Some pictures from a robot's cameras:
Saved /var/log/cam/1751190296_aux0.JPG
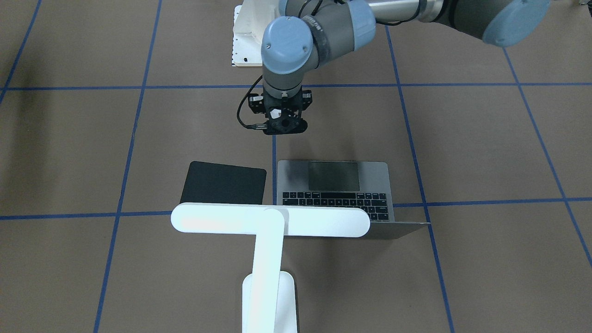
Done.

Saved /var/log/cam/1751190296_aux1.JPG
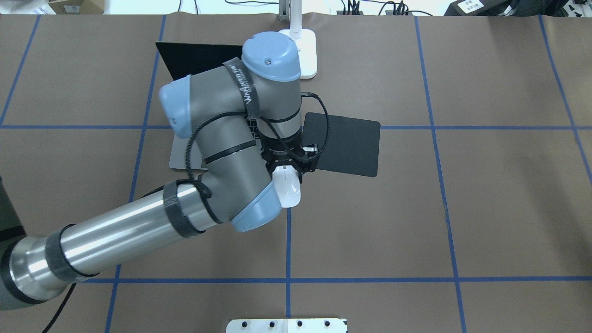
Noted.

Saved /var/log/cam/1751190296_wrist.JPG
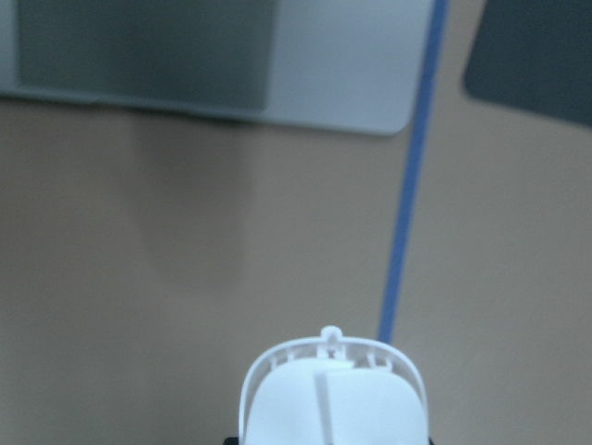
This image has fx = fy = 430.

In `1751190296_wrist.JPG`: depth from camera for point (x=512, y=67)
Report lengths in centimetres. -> Roughly 24.9 cm.
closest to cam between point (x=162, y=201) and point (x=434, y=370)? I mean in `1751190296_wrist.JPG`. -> Point (x=162, y=201).
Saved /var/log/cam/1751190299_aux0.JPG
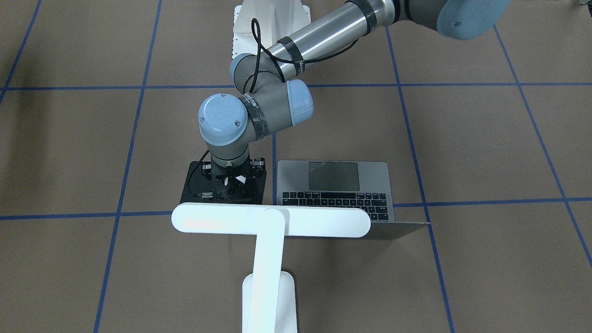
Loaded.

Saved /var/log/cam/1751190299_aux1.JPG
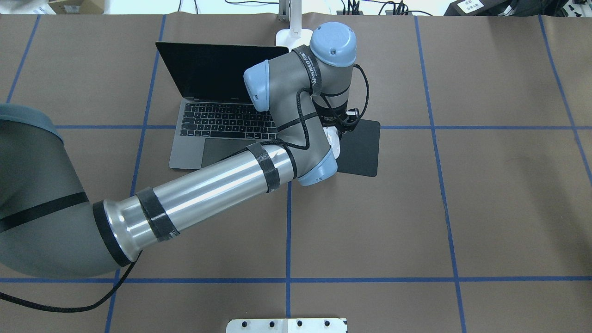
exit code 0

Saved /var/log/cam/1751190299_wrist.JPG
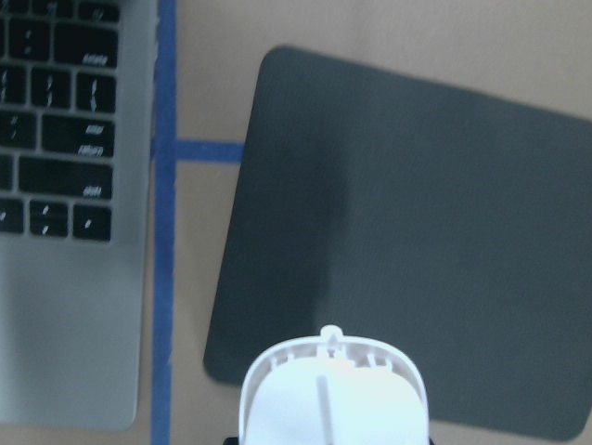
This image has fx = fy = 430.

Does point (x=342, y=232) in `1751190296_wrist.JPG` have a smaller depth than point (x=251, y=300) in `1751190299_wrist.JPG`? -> No.
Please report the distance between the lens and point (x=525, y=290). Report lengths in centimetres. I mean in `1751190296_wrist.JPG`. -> Roughly 28.7 cm.
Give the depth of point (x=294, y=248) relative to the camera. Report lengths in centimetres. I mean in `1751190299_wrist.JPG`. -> Roughly 20.9 cm.
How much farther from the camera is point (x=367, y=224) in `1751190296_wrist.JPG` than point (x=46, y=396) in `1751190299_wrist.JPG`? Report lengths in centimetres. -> 5.0 cm.
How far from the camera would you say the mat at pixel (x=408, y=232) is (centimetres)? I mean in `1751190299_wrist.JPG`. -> Roughly 20.8 cm.
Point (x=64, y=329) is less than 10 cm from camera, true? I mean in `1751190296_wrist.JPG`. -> No.
